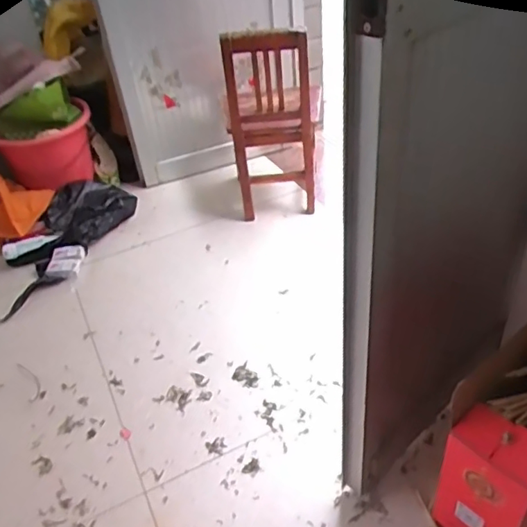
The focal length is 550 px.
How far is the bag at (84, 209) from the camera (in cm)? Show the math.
Edge pixels: (43, 215), (134, 215)
True span ~ 29.7 cm
Span in the image = 134 - 43 = 91 px
Depth = focal length * true span / span in the image = 550 * 29.7 / 91 = 179.5 cm
